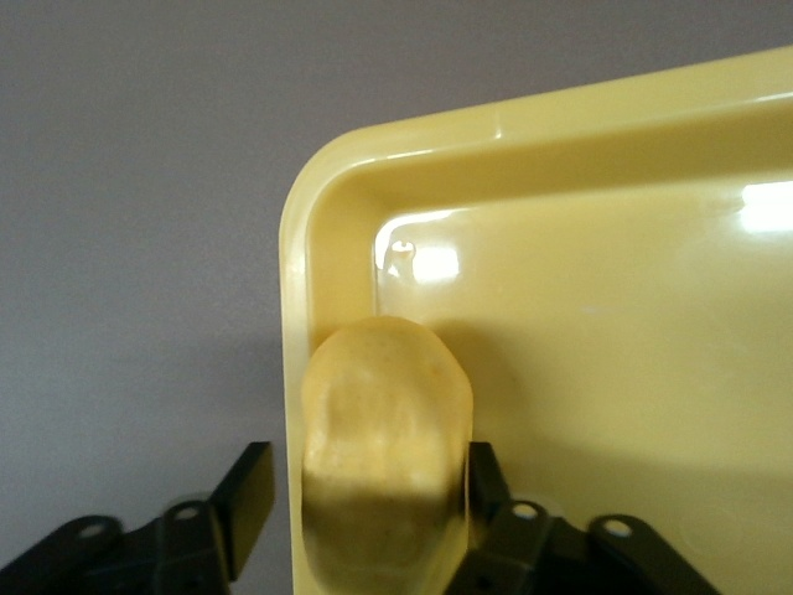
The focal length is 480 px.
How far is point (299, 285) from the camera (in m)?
0.181
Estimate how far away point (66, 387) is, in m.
0.295
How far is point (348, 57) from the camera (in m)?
0.202
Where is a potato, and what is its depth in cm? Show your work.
Pixel: (387, 465)
Edges: (301, 455), (467, 455)
Size in the image = 467 − 301 = 166 px
Actual size ≈ 4.9 cm
Distance = focal length × actual size / size in the image = 480 × 4.9 / 166 = 14.2 cm
